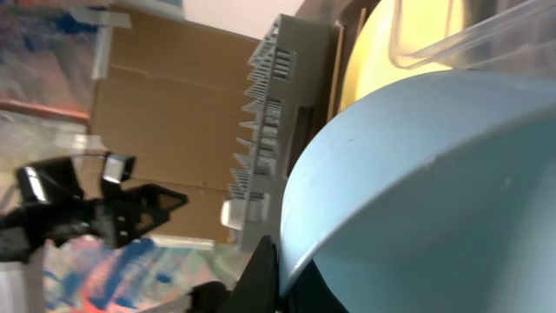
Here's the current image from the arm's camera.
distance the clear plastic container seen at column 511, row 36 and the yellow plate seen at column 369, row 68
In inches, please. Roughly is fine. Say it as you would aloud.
Seven inches
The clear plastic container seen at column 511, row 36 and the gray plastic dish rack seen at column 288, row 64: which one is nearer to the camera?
The clear plastic container
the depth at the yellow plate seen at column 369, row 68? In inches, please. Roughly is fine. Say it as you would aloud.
Fourteen inches
